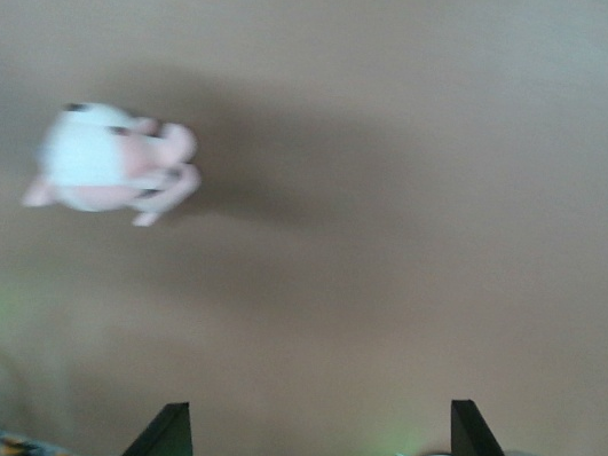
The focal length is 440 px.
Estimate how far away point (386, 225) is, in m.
0.579
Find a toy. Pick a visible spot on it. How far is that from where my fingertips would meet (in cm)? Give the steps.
Where the fingertips would meet: pixel (321, 408), depth ≈ 16.4 cm
Toy: pixel (108, 159), depth ≈ 45.7 cm
Ahead = object depth - fingertip depth = 45.7 - 16.4 = 29.3 cm
Right of the fingertips ≈ -24.1 cm
Down from the fingertips ≈ -15.0 cm
Distance = sqrt(ahead^2 + right^2 + down^2) = sqrt(29.3^2 + (-24.1)^2 + (-15.0)^2) = 40.8 cm
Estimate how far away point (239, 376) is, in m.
0.717
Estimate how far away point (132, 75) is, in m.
0.566
